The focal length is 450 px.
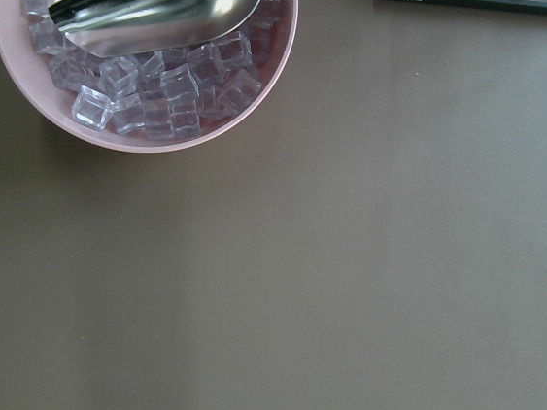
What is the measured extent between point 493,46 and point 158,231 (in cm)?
33.5

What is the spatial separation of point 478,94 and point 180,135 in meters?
0.262

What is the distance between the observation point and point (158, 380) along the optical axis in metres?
0.384

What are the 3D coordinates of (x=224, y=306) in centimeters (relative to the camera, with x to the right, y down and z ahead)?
(-4.2, 8.7, 38.7)

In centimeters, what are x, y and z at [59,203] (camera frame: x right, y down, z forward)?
(-18.1, -0.1, 37.7)

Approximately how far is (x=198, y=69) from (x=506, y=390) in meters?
0.378

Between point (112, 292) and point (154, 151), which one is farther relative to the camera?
point (112, 292)

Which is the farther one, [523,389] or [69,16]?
[523,389]

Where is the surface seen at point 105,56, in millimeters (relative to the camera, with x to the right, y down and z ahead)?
(-119, -105, 315)

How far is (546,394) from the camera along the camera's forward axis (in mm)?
405

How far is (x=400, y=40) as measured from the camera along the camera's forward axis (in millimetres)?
394

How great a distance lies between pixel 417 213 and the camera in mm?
396

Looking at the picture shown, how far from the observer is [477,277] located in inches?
15.75

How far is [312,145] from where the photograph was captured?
39.0 centimetres

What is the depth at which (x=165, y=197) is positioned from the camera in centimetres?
38.3

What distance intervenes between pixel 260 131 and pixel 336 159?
70 millimetres

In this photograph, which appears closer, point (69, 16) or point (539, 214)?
point (69, 16)

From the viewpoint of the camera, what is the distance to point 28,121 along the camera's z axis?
375 millimetres

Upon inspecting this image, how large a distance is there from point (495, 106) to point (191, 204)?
280mm

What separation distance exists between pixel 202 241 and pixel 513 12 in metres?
0.339

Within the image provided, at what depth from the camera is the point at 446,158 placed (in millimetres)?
397
